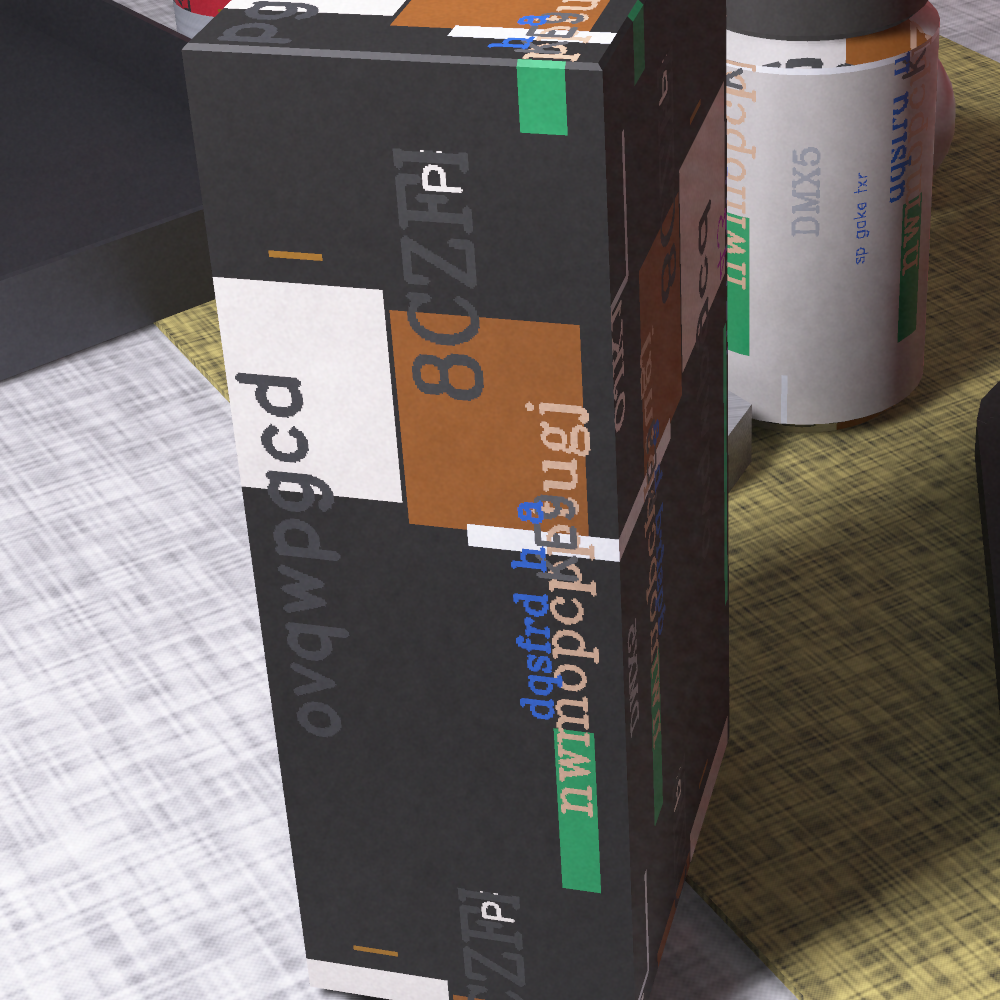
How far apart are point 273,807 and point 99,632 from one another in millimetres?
81

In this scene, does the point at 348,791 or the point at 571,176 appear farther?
the point at 348,791

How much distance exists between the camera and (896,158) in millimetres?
553

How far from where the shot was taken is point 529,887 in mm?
403

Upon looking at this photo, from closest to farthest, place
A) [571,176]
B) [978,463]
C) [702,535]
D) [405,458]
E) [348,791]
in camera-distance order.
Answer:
1. [571,176]
2. [405,458]
3. [348,791]
4. [702,535]
5. [978,463]

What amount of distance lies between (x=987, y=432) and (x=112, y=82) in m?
0.385

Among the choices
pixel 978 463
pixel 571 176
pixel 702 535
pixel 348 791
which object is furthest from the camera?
pixel 978 463

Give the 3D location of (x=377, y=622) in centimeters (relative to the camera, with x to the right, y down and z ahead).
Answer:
(-2.0, 2.0, 38.0)

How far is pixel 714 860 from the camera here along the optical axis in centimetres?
45.7

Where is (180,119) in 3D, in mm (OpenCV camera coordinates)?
(-110, -130, 788)

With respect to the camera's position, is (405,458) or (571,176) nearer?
(571,176)

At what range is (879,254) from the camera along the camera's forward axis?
0.564 meters

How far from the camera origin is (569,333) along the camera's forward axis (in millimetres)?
341

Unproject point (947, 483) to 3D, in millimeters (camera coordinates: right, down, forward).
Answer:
(111, -4, 570)

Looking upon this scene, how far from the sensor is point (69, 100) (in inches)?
31.83

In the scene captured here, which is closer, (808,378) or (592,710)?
(592,710)

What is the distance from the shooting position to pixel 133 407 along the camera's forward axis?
0.630 metres

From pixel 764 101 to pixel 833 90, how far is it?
0.016 meters

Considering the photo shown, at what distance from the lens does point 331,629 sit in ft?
1.260

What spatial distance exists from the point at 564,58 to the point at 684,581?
127 millimetres

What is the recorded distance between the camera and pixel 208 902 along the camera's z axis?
45.8 centimetres

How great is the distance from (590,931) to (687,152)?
0.448ft
